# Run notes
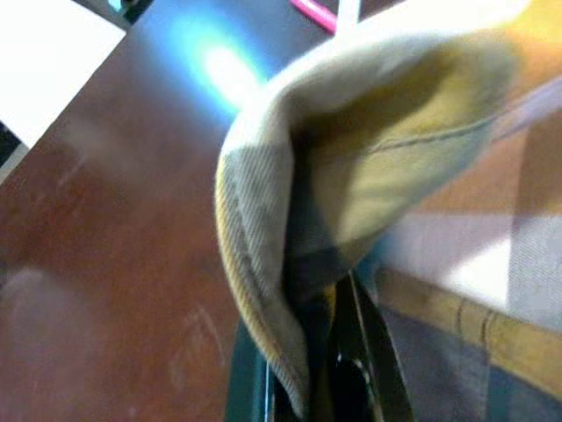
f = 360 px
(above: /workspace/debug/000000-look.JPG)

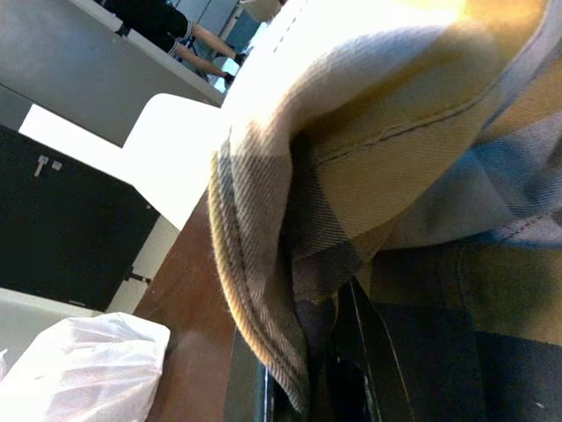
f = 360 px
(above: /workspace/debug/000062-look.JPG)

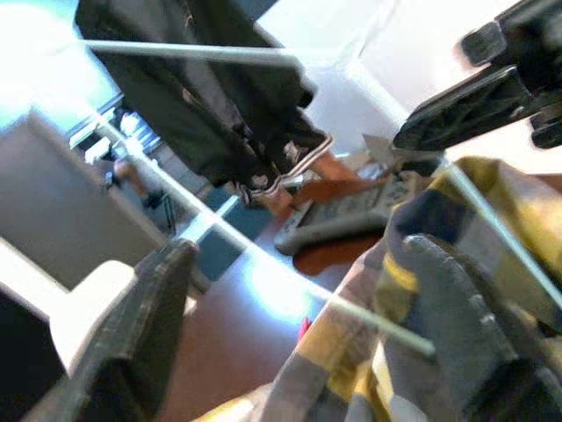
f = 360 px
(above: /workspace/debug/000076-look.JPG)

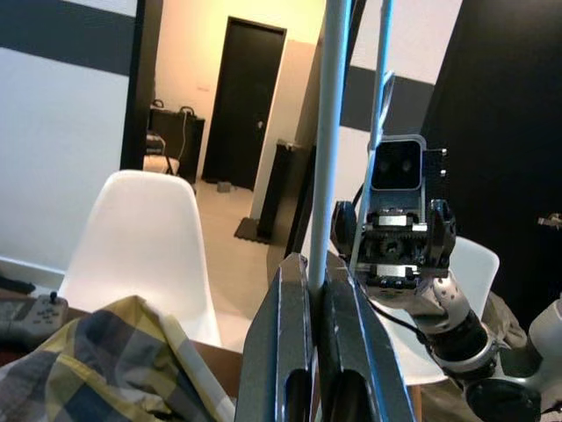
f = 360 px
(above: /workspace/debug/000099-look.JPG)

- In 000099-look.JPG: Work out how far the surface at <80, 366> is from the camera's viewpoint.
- 33.3 centimetres.
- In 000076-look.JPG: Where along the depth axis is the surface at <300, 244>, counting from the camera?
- 52.7 centimetres.
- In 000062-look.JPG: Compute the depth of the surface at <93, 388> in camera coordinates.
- 36.7 centimetres.
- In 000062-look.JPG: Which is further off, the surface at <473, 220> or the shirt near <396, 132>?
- The surface at <473, 220>.
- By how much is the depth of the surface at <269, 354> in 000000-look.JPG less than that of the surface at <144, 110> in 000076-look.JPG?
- 82.9 centimetres.
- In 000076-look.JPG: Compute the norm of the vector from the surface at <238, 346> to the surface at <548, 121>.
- 40.2 centimetres.
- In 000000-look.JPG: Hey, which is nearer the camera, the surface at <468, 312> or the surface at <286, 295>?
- The surface at <286, 295>.
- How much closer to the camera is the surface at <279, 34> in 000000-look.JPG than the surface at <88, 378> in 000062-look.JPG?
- 8.3 centimetres.
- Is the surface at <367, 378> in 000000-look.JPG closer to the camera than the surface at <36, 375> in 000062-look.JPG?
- Yep.
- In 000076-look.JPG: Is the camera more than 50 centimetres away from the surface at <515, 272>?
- Nope.
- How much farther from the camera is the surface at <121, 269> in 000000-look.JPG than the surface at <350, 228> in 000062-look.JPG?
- 20.2 centimetres.
